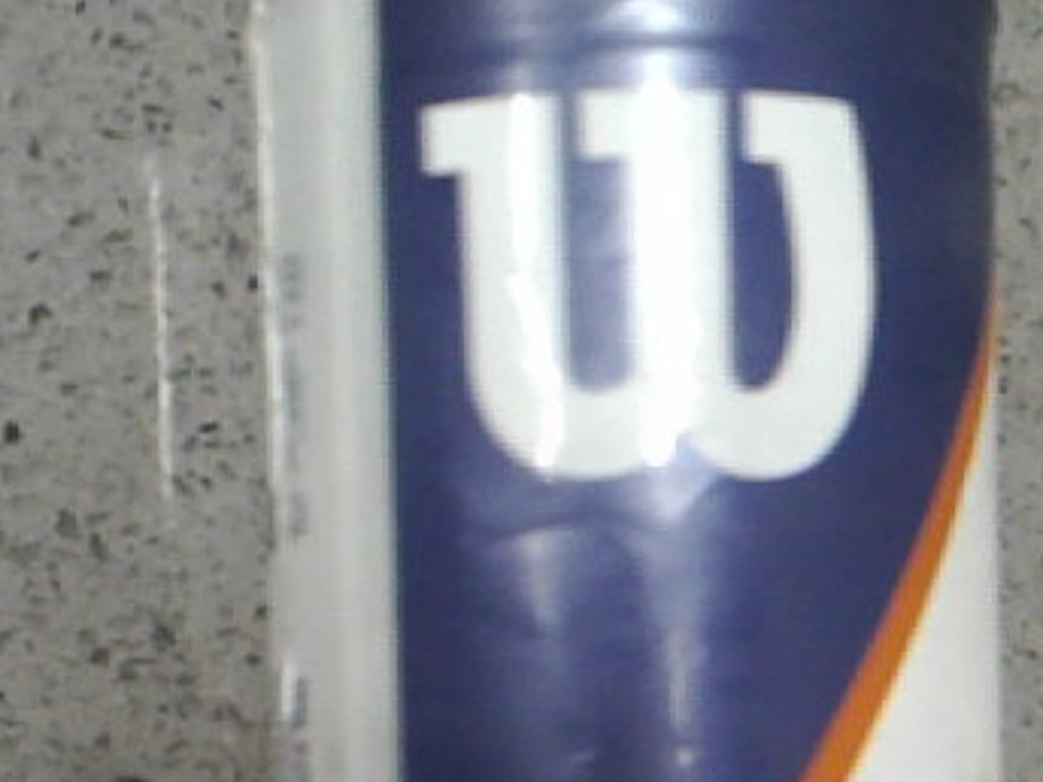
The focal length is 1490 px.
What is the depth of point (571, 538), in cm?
8.7
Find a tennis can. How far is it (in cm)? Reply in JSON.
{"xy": [626, 156], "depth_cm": 8.5}
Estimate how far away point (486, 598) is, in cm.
8.9
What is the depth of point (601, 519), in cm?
8.7
